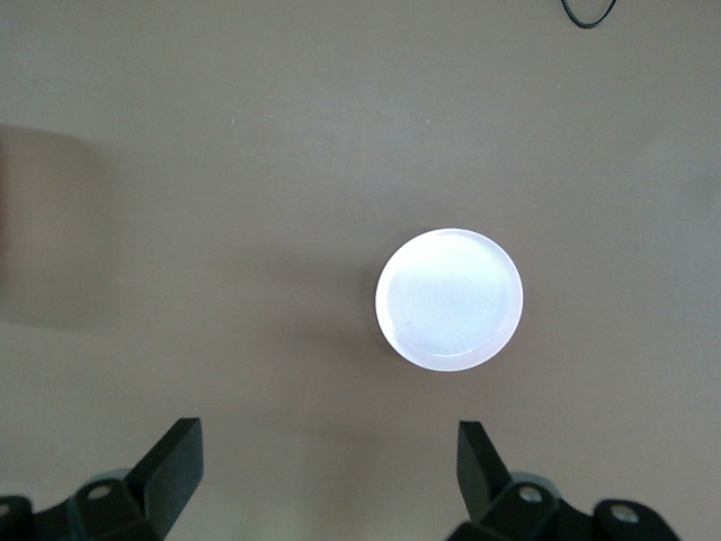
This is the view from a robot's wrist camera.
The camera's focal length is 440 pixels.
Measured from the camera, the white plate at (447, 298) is 56.4cm away.
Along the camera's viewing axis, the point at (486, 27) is 51.0cm out.
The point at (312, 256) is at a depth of 56.4cm.
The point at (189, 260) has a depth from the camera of 57.1cm.
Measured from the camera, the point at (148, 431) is 61.6cm away.
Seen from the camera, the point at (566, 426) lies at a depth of 59.4cm.
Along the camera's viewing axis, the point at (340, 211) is 55.3cm out.
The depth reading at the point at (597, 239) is 54.9cm.
